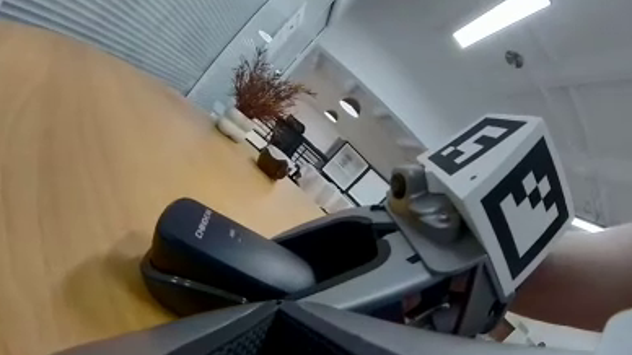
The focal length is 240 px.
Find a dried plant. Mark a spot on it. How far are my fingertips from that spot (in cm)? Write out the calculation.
Where the fingertips would meet: pixel (300, 299), depth ~ 11.0 cm
Dried plant: pixel (264, 96), depth ~ 66.1 cm
Forward = object depth - fingertip depth = 66.1 - 11.0 = 55.1 cm
Right of the fingertips ~ -6.2 cm
Down from the fingertips ~ -30.3 cm
Total distance = sqrt(forward**2 + right**2 + down**2) = sqrt(55.1**2 + (-6.2)**2 + (-30.3)**2) = 63.2 cm
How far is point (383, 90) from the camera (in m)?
3.44
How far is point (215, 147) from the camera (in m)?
0.51
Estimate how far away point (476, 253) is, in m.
0.10
